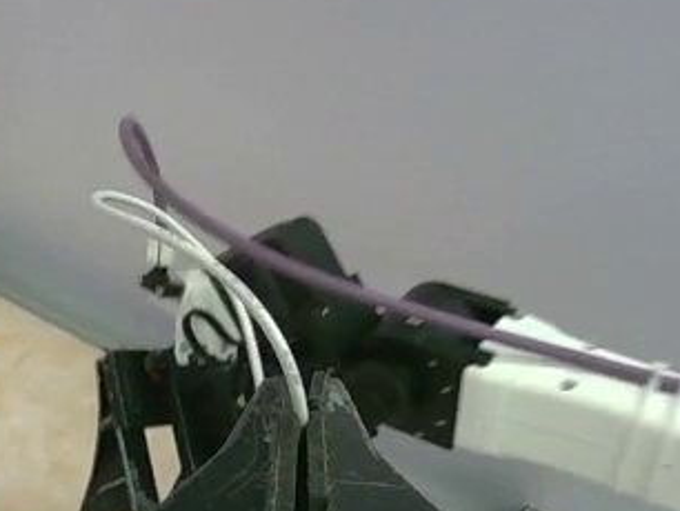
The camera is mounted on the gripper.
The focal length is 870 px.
1. What depth would a depth sensor at the camera report for the spot at (261, 129), in cm? A rough figure will do.
Roughly 78 cm from the viewpoint.
2. Say the depth of the spot at (534, 281). (in cm) A rough figure will do.
Roughly 75 cm.
3. Find the real distance, not the image one, between the spot at (7, 425) and the spot at (101, 476). (in cm) A rough figure will do.
Best guess: 31 cm.
4. Distance of the spot at (7, 425) from the lens, in cm? A rough figure will do.
Estimated at 79 cm.
5. Can you tell how far the spot at (250, 96) is from the camera, in cm? A rough figure will do.
Depth: 76 cm.
